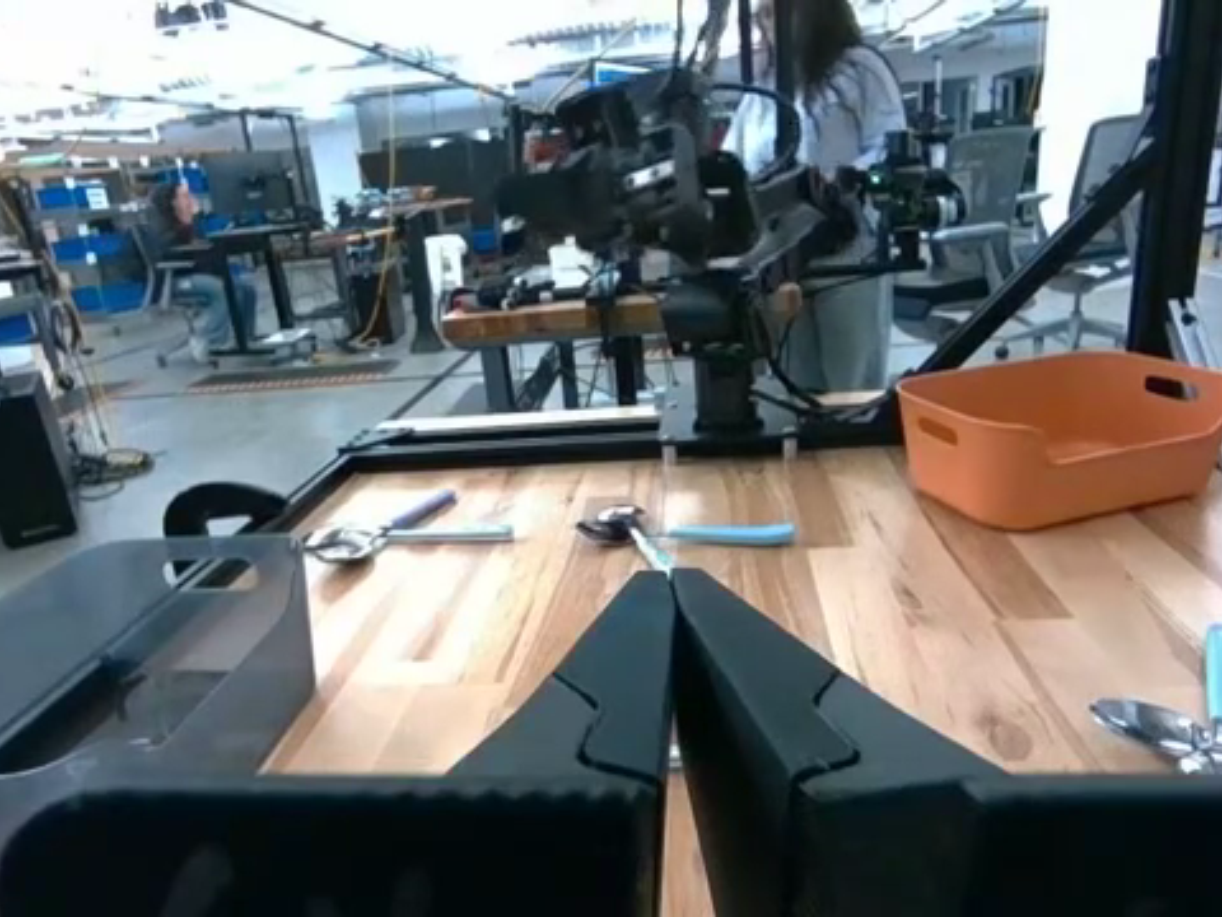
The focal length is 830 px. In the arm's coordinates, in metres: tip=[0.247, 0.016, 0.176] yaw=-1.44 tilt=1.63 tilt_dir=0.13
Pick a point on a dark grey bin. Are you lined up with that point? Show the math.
Dark grey bin: at (36, 668)
Where the gripper would land if lowered vertically: below the image
Gap right in the image ≈ -0.320 m
Gap up in the image ≈ 0.272 m
Image right, in the arm's axes = (cos(yaw), sin(yaw)) = (cos(-1.44), sin(-1.44)) = (0.130, -0.991)
Image up, in the arm's axes = (-sin(yaw), cos(yaw)) = (0.991, 0.130)
Move = gap right × image right + gap up × image up = -0.320 × (0.130, -0.991) + 0.272 × (0.991, 0.130) = (0.228, 0.352) m
Goal = tip + move = (0.247, 0.016) + (0.228, 0.352) = (0.475, 0.368) m
Length of the move = √(0.228² + 0.352²) = 0.419 m
Lined up (within 0.02 m)? 0.419 ≥ 0.02, so no
